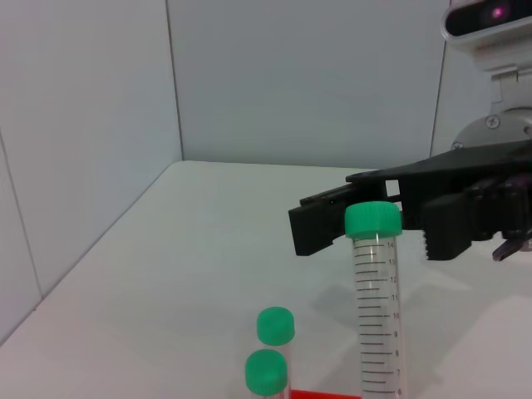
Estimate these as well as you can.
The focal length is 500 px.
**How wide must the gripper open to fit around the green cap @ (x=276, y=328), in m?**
0.020 m

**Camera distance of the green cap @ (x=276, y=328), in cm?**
27.3 cm

